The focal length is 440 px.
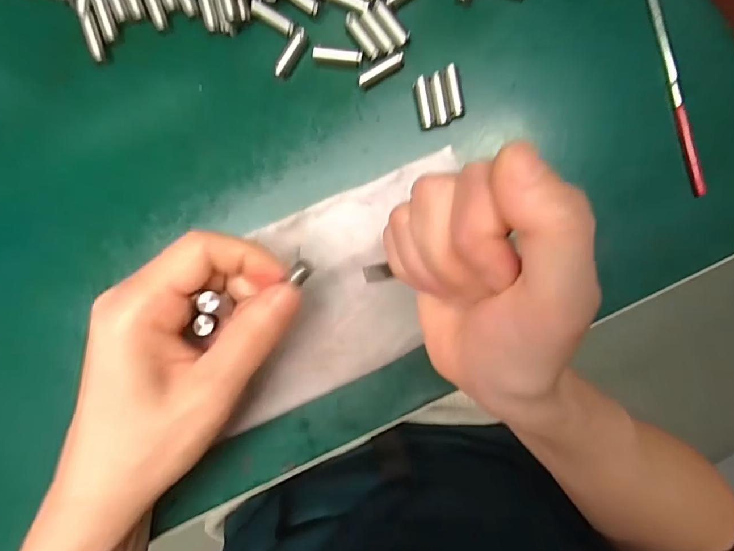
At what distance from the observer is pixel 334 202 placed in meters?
0.221

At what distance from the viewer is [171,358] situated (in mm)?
170

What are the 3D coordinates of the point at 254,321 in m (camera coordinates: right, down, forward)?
(-0.043, 0.017, 0.175)

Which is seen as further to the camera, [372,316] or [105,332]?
[372,316]

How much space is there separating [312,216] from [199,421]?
105mm

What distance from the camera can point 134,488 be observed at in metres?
0.163

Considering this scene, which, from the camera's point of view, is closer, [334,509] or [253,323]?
[253,323]

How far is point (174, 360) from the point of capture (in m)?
0.170

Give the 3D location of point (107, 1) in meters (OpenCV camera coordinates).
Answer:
(-0.131, -0.139, 0.220)

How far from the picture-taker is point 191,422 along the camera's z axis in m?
0.164

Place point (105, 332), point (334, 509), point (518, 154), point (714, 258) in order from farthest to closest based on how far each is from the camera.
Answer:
point (334, 509) → point (714, 258) → point (105, 332) → point (518, 154)

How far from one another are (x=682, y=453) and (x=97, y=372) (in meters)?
0.274

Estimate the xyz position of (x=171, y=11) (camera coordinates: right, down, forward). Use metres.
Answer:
(-0.098, -0.134, 0.218)

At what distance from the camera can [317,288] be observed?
0.223m

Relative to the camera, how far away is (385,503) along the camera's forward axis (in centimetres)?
29.9

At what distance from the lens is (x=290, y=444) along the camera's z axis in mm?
230

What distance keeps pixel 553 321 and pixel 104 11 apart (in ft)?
0.836

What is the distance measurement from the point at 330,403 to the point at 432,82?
0.550ft

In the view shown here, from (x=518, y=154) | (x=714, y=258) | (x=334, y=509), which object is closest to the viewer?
(x=518, y=154)

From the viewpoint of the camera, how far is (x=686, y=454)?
23.1 centimetres

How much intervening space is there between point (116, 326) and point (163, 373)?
23 mm

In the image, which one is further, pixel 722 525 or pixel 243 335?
pixel 722 525

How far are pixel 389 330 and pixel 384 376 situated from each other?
2.4 cm
